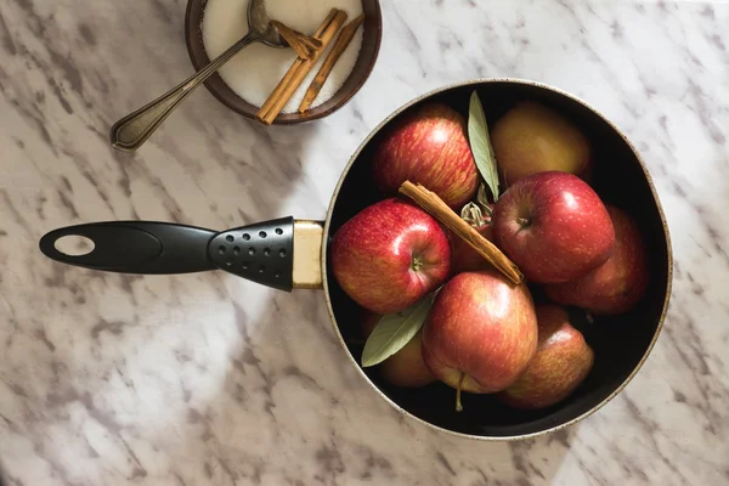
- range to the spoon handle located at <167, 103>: 0.767 meters
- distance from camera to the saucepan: 0.761 meters
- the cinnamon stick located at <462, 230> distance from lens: 0.712 meters
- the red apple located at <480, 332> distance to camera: 0.689 meters
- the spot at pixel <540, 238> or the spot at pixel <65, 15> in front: the spot at pixel <540, 238>
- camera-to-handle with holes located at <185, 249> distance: 0.710 meters
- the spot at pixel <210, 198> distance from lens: 0.816 meters
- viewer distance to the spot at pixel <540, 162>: 0.737 meters
